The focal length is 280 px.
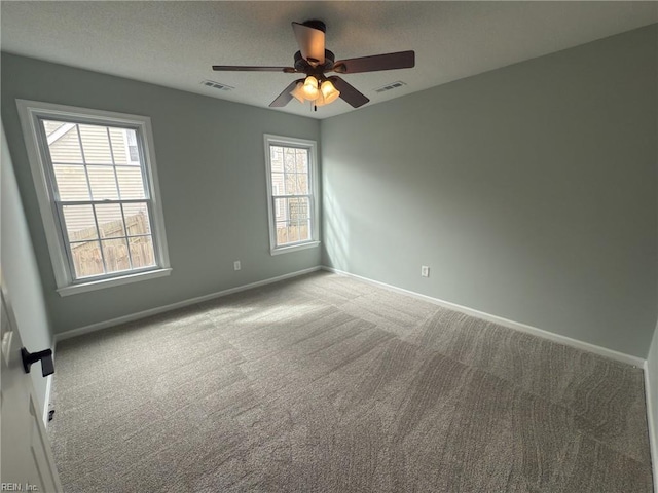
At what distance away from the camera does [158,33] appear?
1.93 m

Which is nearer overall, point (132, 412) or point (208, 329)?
point (132, 412)

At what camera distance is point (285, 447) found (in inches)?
60.6

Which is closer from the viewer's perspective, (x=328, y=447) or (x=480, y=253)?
(x=328, y=447)

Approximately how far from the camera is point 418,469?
1.41m

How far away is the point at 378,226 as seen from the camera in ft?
12.5

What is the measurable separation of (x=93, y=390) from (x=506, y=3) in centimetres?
375

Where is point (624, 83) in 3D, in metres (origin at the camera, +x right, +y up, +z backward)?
(2.11, 1.17, -1.98)

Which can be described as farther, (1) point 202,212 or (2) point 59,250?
(1) point 202,212

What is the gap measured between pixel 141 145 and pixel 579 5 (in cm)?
370

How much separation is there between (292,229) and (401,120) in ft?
7.17

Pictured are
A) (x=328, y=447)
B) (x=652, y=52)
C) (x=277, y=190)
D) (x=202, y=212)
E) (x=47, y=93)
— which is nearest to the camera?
(x=328, y=447)

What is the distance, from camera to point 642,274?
6.81 ft

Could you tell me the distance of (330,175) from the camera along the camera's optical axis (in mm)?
4312

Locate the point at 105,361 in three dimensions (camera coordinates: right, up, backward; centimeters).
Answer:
(-188, -96, -233)

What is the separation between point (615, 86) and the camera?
2.02 meters

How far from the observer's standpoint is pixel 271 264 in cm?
415

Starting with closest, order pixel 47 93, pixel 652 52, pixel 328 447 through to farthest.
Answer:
1. pixel 328 447
2. pixel 652 52
3. pixel 47 93

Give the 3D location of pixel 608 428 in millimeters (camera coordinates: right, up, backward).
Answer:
(1642, -1074, -1631)

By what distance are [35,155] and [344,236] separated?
3.41 meters

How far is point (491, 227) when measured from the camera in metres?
2.77

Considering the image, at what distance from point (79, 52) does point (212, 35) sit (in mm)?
1145

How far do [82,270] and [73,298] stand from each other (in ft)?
0.89
